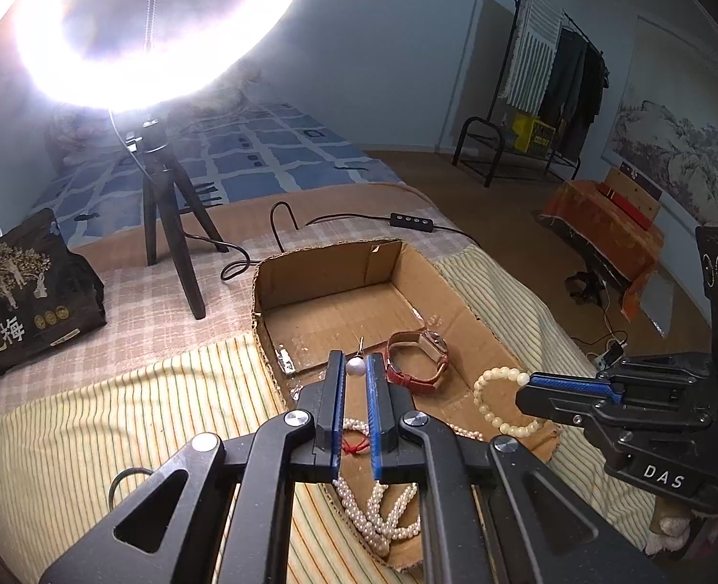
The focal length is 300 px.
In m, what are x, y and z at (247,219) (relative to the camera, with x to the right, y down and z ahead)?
(-0.167, -0.108, 0.412)

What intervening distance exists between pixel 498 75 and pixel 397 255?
231.4 centimetres

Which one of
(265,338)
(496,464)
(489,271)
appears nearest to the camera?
(496,464)

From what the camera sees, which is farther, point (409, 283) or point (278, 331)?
point (409, 283)

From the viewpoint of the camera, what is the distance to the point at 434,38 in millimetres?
1279

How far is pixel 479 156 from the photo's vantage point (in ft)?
6.819

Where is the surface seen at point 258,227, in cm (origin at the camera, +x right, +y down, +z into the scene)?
(-14.4, -9.3, 40.2)

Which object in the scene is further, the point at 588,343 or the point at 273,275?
the point at 588,343

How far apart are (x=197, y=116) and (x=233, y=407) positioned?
956mm

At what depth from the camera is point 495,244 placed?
1170mm

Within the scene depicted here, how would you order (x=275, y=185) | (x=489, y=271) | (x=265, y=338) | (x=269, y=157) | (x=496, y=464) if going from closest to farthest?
(x=496, y=464), (x=265, y=338), (x=489, y=271), (x=275, y=185), (x=269, y=157)

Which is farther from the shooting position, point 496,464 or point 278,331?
point 278,331

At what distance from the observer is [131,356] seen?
225 millimetres

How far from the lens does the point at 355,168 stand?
649mm

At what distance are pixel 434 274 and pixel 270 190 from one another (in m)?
0.372

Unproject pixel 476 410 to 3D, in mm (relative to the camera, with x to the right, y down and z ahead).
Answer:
(109, 110, 244)

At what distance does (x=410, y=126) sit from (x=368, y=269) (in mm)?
1800

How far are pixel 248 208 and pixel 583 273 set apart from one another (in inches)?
50.43

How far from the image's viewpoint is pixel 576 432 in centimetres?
23.7

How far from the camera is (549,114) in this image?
5.167ft

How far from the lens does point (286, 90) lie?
122.9 centimetres

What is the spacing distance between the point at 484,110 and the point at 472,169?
618 millimetres

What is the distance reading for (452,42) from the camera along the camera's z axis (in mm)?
1332
